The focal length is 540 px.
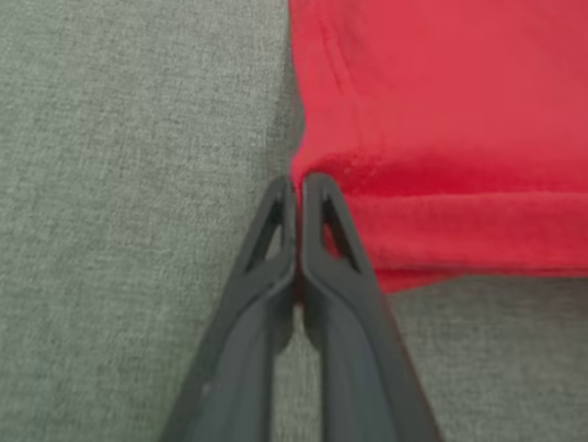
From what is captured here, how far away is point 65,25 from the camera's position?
179mm

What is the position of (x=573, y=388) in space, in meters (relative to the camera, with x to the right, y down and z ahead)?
(0.076, 0.046, 0.153)

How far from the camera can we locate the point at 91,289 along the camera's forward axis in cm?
13.4

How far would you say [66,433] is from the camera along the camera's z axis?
0.12 metres

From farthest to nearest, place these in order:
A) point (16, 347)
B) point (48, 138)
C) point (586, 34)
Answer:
point (586, 34)
point (48, 138)
point (16, 347)

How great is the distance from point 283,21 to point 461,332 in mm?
135

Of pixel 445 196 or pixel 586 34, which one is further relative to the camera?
pixel 586 34

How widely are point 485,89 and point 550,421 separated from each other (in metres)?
0.11

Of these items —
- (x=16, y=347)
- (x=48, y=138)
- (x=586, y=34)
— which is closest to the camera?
(x=16, y=347)

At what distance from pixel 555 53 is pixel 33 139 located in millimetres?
213

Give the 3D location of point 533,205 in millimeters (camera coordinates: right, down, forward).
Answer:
(70, -4, 159)

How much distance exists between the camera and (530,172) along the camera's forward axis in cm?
17.4

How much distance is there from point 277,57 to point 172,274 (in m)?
0.10

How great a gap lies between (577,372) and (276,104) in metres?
0.12

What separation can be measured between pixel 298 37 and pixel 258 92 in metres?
0.03

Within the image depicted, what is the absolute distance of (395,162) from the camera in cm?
15.7

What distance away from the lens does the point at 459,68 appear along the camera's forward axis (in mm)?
203

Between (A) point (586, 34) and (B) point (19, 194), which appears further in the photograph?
(A) point (586, 34)

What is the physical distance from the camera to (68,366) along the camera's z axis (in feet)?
0.41

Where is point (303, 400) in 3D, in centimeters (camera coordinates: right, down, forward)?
(0.2, 4.2, 13.4)

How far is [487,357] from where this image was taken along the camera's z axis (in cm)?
15.1

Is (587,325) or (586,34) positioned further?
(586,34)

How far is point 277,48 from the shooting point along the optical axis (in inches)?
7.74
